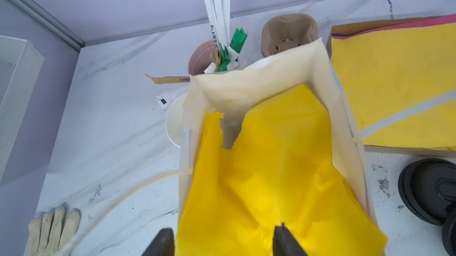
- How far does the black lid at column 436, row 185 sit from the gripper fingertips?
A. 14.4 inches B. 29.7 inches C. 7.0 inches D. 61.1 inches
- A
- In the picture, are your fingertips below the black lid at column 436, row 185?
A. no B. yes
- B
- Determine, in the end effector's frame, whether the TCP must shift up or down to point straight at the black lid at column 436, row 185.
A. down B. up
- A
